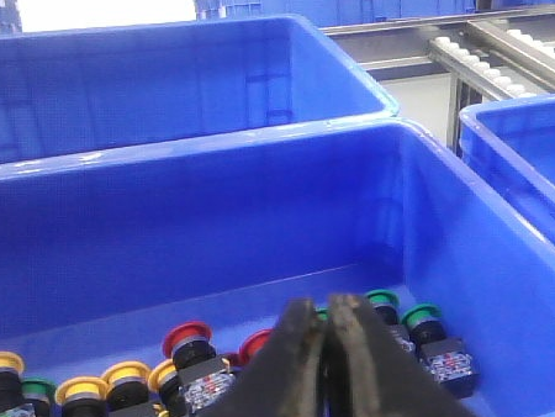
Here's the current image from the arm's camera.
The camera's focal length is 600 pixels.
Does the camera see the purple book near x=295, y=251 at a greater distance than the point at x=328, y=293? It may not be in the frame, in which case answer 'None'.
None
how far apart the point at x=535, y=136 and the point at x=69, y=343
Round it.
47 centimetres
Locate a supply crate with one point. It may not be in the frame, in which case answer 'None'.
x=545, y=337
How distant is the point at x=354, y=133 from the red button near x=189, y=337? Round it. It may not be in the frame, in which case answer 'None'.
22 centimetres
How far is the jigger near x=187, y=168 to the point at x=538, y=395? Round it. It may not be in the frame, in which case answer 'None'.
None
How far is the point at x=434, y=19 from where the picture was taken? Round it.
127 centimetres
